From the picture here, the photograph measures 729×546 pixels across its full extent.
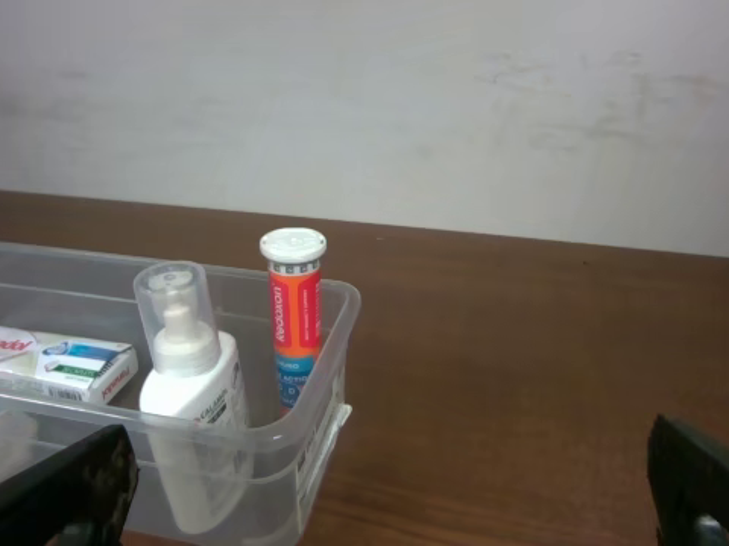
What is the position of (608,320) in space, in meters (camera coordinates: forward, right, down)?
(0.443, 0.222, 0.044)

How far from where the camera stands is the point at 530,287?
496 millimetres

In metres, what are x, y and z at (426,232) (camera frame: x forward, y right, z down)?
(0.614, 0.077, -0.050)

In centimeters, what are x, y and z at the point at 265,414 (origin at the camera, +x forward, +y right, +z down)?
(33.4, -6.7, 9.6)

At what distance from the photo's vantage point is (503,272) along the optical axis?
525mm

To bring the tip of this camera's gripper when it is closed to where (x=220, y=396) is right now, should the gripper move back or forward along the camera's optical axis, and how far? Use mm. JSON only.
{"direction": "forward", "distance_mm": 146}

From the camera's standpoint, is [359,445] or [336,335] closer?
[336,335]

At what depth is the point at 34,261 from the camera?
1.147 feet

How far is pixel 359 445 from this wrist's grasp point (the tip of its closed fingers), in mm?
237

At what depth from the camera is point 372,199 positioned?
63.8 centimetres

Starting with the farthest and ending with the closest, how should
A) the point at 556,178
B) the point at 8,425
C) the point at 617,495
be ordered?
the point at 556,178
the point at 617,495
the point at 8,425

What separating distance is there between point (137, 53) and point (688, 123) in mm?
652

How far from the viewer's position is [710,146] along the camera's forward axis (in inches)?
20.85

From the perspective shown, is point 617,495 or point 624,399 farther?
point 624,399

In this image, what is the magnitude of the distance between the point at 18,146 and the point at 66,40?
0.611ft

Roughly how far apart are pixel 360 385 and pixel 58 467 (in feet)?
0.992

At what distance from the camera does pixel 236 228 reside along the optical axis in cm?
62.5

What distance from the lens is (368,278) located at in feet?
1.672

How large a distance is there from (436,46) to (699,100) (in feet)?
0.939

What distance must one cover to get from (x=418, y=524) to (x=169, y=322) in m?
0.172

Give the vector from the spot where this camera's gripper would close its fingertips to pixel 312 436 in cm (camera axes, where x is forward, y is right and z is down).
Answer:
(14.9, -2.7, 4.6)

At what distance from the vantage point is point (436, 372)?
0.381 metres

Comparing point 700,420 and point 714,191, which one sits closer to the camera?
point 700,420

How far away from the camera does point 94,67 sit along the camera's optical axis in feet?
2.084

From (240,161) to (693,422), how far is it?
1.845 feet

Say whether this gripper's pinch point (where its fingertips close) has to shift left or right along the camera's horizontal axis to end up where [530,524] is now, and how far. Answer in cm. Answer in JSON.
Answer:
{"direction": "right", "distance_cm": 9.0}

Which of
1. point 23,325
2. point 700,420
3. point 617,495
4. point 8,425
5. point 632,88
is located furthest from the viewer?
point 632,88
